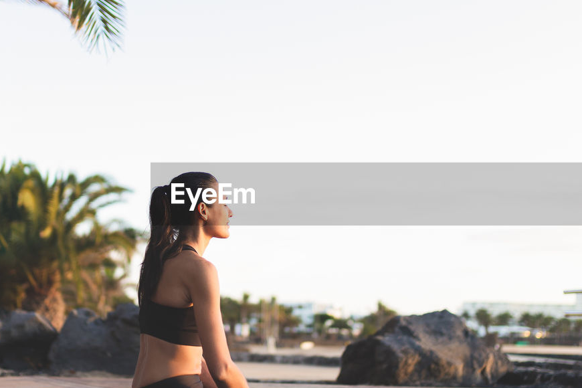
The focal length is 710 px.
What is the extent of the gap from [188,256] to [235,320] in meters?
70.3

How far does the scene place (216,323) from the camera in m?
2.93

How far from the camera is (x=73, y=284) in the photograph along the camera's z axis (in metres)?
19.8

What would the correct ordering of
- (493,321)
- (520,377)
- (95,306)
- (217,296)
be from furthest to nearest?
(493,321) → (95,306) → (520,377) → (217,296)

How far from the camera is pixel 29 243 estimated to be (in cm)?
1770

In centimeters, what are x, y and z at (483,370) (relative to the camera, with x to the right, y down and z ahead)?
(272, 248, 1010)

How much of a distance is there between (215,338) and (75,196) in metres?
16.3

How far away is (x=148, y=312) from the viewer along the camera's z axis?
3.08 meters

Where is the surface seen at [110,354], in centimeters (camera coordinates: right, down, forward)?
(-286, 255, 1124)

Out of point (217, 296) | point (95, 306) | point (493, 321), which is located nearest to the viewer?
point (217, 296)

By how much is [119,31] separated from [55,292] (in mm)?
11364

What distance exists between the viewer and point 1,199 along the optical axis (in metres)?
18.7

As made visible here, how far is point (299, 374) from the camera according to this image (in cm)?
1480

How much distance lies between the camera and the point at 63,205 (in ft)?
59.6

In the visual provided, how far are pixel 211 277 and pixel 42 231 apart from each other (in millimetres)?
15734

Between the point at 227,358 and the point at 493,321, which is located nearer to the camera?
the point at 227,358

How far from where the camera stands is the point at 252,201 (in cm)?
422

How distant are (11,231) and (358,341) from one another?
11.1 m

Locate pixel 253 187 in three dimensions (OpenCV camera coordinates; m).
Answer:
(-0.22, -0.04, 4.15)

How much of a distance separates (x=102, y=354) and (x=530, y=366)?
6758 mm

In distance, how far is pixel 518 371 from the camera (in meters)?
9.50

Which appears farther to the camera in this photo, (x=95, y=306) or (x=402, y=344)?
(x=95, y=306)

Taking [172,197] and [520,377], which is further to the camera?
[520,377]
